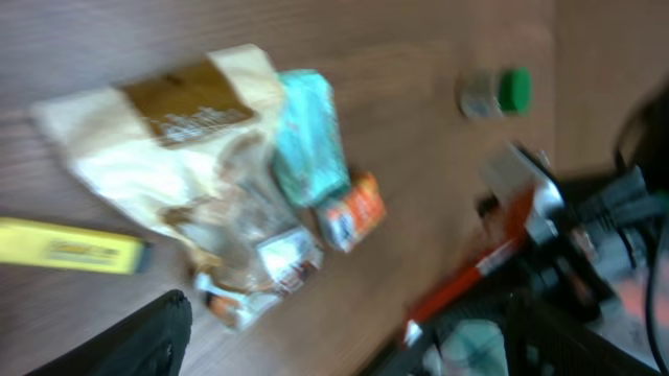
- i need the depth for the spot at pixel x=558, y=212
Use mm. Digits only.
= 158
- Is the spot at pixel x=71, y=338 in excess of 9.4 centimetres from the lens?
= Yes
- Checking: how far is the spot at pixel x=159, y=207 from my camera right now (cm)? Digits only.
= 22.3
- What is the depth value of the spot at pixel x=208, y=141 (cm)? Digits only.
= 22.8
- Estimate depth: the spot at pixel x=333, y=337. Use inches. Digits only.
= 15.1
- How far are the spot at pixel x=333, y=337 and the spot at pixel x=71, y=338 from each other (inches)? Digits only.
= 9.7
